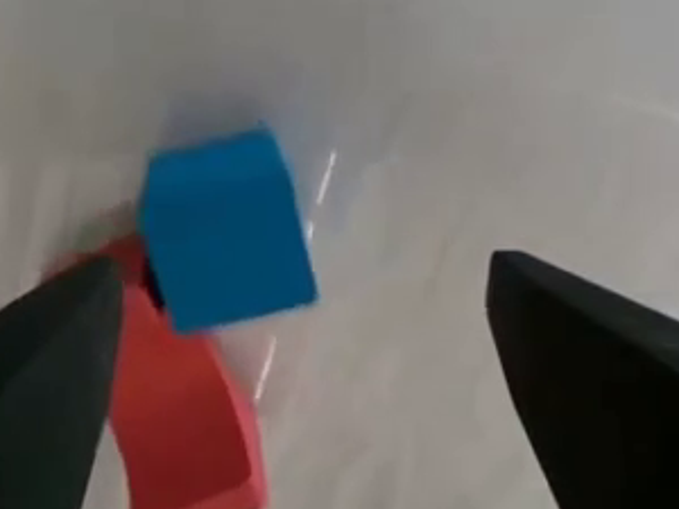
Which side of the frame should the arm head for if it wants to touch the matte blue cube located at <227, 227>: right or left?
left
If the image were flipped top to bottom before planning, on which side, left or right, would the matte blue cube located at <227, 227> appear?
left
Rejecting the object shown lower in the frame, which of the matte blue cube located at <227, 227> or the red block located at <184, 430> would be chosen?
the matte blue cube
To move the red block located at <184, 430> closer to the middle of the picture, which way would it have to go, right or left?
right
